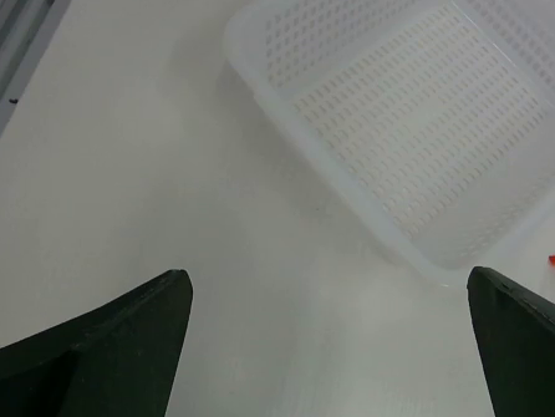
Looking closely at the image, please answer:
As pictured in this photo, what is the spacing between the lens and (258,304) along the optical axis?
399 mm

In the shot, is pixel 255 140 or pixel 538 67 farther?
pixel 538 67

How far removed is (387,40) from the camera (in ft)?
1.668

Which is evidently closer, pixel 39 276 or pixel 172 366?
pixel 172 366

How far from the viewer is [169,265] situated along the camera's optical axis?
1.314 ft

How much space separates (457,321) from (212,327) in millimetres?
212

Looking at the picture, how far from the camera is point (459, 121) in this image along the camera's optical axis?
48.6cm

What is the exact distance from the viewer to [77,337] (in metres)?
0.094

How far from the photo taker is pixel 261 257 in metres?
0.413

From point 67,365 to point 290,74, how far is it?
1.330 ft

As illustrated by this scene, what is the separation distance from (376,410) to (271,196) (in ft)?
0.654

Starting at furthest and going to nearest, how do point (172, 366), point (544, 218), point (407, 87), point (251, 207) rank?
point (407, 87)
point (251, 207)
point (544, 218)
point (172, 366)

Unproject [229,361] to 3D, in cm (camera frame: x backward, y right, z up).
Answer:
(-38.1, -3.7, -11.9)

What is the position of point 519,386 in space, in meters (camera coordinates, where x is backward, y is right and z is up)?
(-0.104, 0.055, -0.040)

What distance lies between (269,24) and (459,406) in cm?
35.1

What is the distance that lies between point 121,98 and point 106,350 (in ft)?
1.257

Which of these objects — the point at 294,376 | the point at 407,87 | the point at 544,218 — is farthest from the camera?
the point at 407,87

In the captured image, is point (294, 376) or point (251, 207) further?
point (251, 207)

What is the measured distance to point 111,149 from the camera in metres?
0.428

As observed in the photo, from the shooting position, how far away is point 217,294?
15.67 inches

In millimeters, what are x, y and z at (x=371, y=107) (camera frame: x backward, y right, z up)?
(-476, 93, 100)

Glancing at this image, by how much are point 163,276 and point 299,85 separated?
36.2 cm

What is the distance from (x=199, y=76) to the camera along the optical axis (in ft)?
1.523
